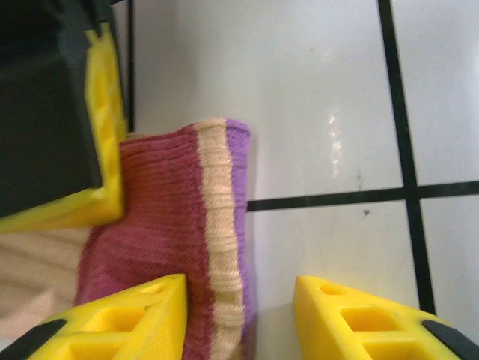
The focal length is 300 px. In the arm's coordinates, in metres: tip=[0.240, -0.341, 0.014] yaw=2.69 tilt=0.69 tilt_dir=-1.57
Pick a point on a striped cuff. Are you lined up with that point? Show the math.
Striped cuff: at (224, 225)
Going straight down, the gripper lands at: (242, 289)
Error right in the image ≈ -0.002 m
Error up in the image ≈ 0.020 m
Image right, in the arm's axes = (cos(yaw), sin(yaw)) = (cos(2.69), sin(2.69)) = (-0.900, 0.436)
Image up, in the arm's axes = (-sin(yaw), cos(yaw)) = (-0.436, -0.900)
Move = error right × image right + error up × image up = -0.002 × (-0.900, 0.436) + 0.020 × (-0.436, -0.900) = (-0.007, -0.019) m
New position = tip + move = (0.240, -0.341) + (-0.007, -0.019) = (0.233, -0.360) m
Distance to move = √((-0.007)² + (-0.019)²) = 0.02025 m
Lined up (within 0.02 m)? 0.02025 ≥ 0.02, so no
